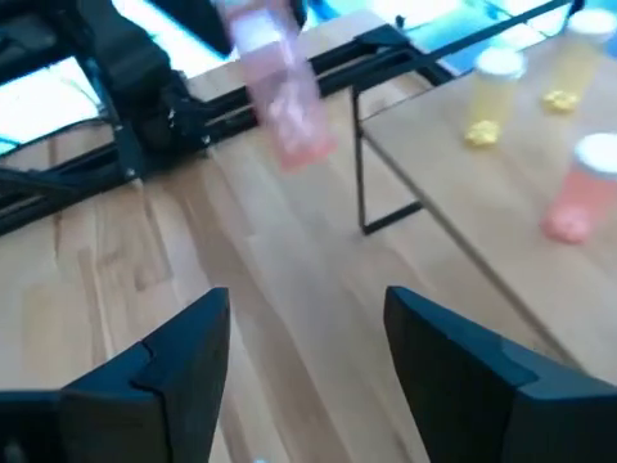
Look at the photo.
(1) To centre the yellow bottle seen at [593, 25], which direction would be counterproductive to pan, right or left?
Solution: Left.
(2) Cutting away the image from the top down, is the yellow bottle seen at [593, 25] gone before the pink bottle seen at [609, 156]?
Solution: Yes.
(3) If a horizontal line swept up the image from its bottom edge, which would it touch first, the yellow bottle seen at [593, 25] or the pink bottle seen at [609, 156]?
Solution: The pink bottle.
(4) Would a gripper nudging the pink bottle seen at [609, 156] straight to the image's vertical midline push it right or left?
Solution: Left.
